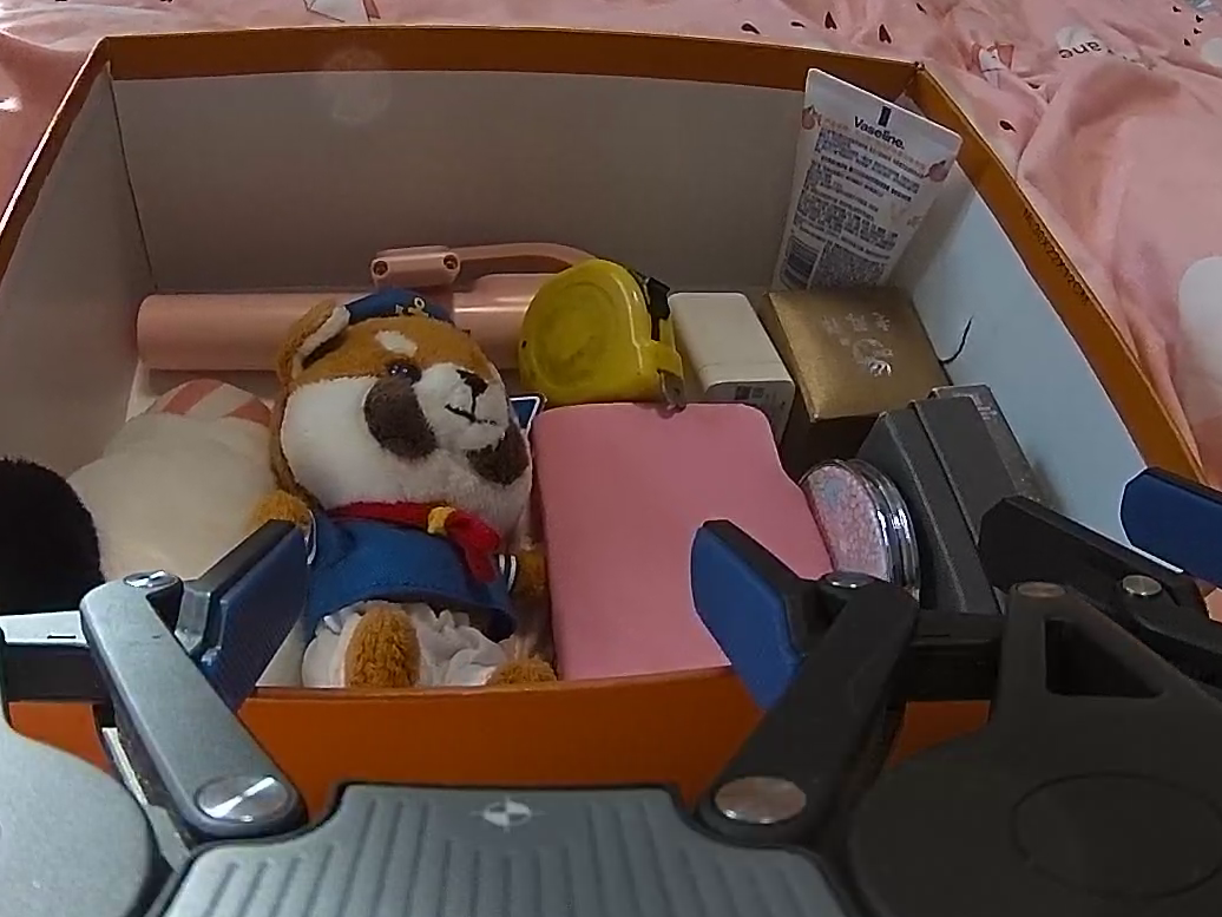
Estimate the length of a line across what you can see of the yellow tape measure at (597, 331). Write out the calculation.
True size ≈ 5.2 cm
Opposite edges: (519, 334), (670, 330)
Apparent size = √((670 − 519)² + (334 − 330)²) = 151 px
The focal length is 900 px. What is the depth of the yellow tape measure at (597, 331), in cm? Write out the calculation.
Depth = focal length × true size ÷ apparent size = 900 × 5.2 ÷ 151 = 31.0 cm
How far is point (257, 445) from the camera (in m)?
0.229
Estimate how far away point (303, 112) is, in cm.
28.4
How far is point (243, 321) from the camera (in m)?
0.308
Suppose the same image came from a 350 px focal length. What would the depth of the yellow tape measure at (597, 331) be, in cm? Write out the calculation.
Depth = focal length × true size ÷ apparent size = 350 × 5.2 ÷ 151 = 12.1 cm
